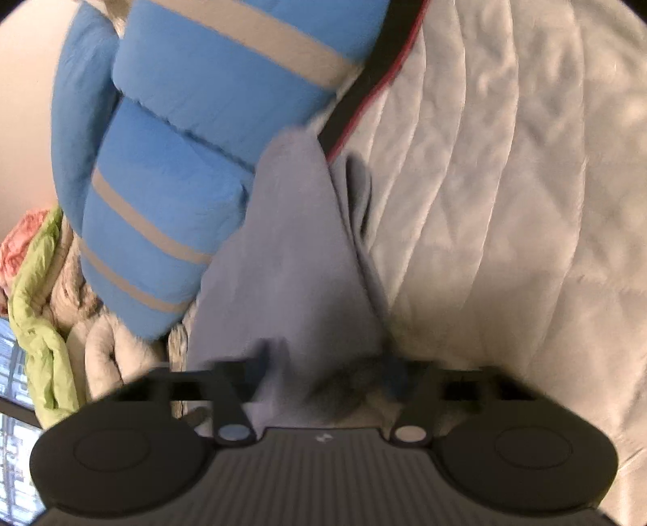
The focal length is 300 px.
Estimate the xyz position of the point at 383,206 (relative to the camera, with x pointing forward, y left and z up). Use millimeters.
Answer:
(173, -36, 40)

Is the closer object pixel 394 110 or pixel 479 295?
pixel 479 295

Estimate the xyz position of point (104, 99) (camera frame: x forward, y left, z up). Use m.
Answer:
(0.383, 0.411, 0.331)

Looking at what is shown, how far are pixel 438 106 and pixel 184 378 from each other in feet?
0.594

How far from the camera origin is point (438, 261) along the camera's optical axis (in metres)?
0.126

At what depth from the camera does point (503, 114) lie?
104 mm

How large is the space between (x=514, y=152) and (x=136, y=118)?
49.6 cm

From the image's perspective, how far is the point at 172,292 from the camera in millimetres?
584

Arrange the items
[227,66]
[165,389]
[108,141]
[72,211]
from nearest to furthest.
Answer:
[165,389] < [227,66] < [108,141] < [72,211]

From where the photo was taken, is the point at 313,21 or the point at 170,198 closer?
the point at 313,21

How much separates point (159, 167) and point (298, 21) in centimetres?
30.0

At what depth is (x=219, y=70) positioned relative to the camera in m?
0.270

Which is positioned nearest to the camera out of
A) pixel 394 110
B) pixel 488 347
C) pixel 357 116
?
pixel 488 347

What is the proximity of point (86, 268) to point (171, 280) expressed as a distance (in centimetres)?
29.3

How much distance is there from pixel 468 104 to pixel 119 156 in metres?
0.508

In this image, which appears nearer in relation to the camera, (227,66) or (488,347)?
(488,347)

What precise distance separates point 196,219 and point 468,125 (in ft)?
1.368

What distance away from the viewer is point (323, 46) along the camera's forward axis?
9.49 inches

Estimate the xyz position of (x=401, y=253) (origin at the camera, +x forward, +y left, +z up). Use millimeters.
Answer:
(149, -41, 11)

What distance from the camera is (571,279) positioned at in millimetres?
71

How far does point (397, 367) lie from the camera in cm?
9.2

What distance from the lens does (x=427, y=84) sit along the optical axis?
15.7 centimetres

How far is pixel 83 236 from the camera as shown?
1.746 feet
